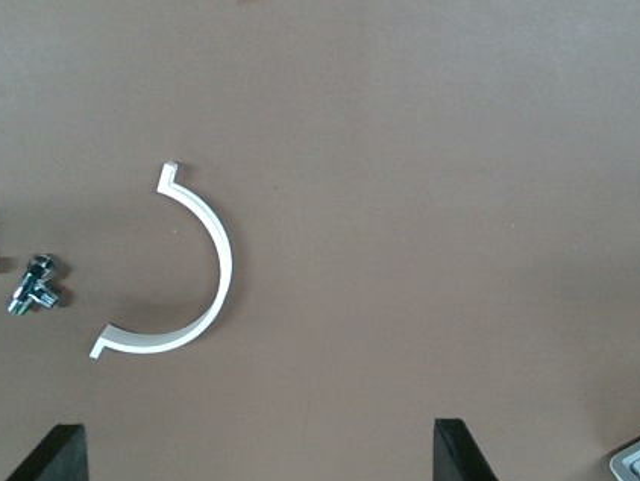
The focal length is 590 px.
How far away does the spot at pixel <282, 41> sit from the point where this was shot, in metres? 0.496 metres
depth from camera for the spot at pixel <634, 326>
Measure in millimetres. 566 millimetres
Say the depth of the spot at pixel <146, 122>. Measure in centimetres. 50.9 centimetres
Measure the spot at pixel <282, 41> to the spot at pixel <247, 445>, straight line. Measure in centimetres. 38.4 centimetres
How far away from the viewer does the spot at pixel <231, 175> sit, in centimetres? 52.2 centimetres
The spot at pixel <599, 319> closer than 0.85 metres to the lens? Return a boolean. true
